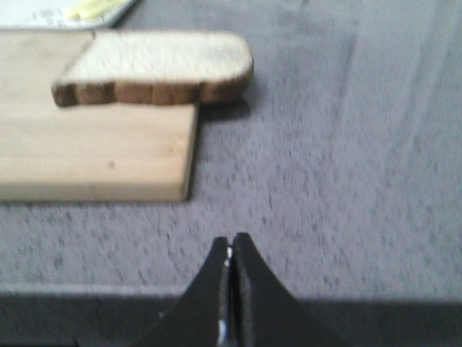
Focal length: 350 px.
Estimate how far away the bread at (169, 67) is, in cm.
25.6
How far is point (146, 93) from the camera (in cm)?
24.8
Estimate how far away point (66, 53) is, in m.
0.34
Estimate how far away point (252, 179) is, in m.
0.21
